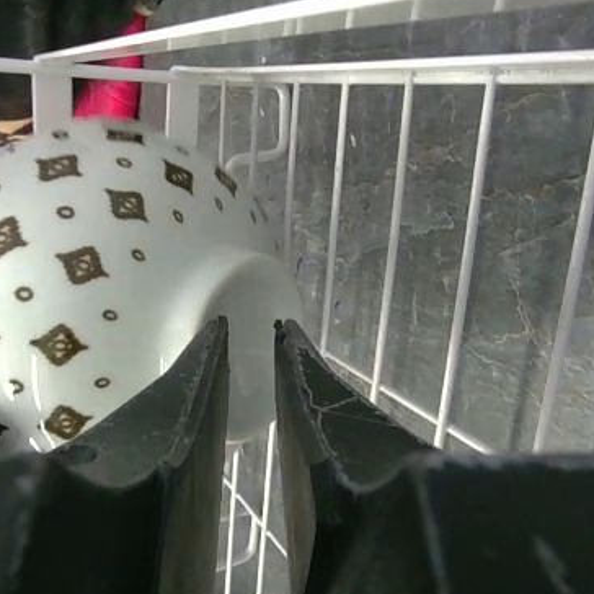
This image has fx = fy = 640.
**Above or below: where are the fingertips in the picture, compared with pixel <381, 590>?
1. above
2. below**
1.

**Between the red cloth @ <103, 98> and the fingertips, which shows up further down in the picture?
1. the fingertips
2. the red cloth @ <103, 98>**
1.

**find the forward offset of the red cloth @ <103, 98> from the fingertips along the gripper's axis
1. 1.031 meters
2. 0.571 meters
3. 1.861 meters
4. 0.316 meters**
4.

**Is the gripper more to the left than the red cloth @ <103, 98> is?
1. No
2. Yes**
1.

